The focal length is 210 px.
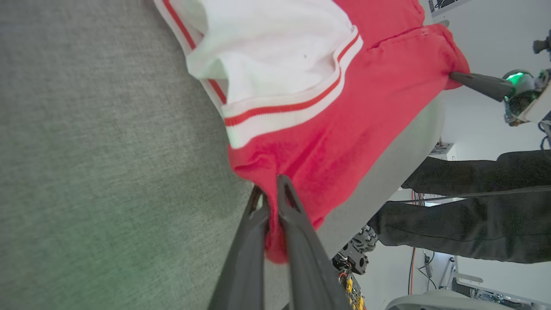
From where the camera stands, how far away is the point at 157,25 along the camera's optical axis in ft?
0.370

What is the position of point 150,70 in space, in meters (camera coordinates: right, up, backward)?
(-0.066, 0.041, -0.109)

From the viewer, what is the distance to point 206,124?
12.6cm

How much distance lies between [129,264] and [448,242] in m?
0.768

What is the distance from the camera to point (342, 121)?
7.34 inches

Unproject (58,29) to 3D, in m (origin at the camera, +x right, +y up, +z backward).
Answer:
(-0.098, 0.053, -0.089)

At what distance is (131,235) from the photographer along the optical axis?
101mm

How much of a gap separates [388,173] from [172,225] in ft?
0.879

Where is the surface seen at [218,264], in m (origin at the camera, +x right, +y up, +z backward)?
(-0.035, -0.073, -0.130)

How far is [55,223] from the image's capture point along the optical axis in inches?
3.34

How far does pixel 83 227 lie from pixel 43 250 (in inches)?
0.63

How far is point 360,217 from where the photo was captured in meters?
0.241

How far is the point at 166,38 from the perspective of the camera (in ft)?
0.378

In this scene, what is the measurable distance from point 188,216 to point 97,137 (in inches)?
2.35

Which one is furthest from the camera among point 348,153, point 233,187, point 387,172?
point 387,172

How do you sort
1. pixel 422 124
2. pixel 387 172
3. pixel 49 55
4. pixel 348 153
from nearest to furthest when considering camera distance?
pixel 49 55
pixel 348 153
pixel 387 172
pixel 422 124

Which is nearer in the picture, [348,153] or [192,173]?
[192,173]

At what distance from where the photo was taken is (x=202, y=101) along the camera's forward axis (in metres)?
0.125

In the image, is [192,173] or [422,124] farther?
[422,124]

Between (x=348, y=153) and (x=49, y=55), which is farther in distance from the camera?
(x=348, y=153)

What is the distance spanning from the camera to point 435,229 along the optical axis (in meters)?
0.597

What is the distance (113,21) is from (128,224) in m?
0.101

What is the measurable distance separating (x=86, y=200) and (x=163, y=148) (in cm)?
4.0
